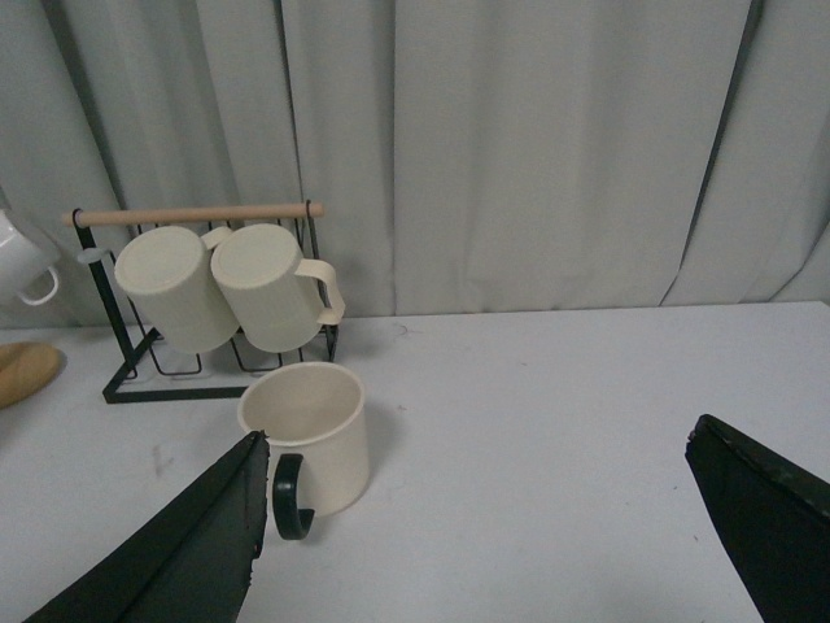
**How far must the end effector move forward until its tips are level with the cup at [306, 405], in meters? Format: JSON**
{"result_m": 0.268}

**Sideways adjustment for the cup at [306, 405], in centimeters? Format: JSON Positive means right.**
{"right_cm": -10.2}

